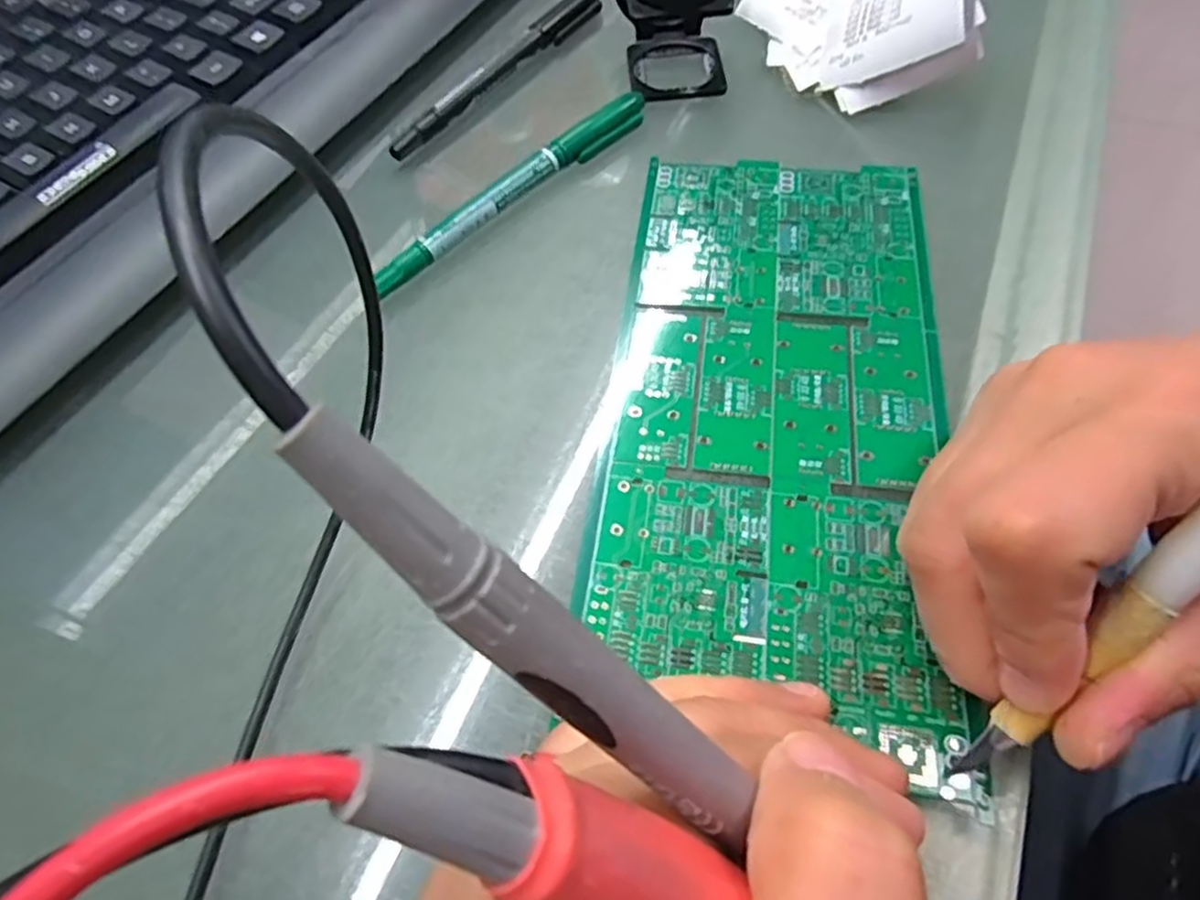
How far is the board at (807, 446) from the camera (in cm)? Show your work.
Edges: (848, 170), (919, 797)
Actual span parallel to the image plane ≈ 19.5 cm
Span in pixels = √((919 − 848)² + (797 − 170)²) = 631 px
Focal length ≈ 710 px
Distance from the camera = focal length × actual span ÷ span in pixels = 710 × 19.5 ÷ 631 = 21.9 cm
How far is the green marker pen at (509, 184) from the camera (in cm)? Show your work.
Edges: (375, 281), (644, 101)
Actual span parallel to the image plane ≈ 12.3 cm
Span in pixels = √((644 − 375)² + (281 − 101)²) = 324 px
Distance from the camera = focal length × actual span ÷ span in pixels = 710 × 12.3 ÷ 324 = 27.0 cm
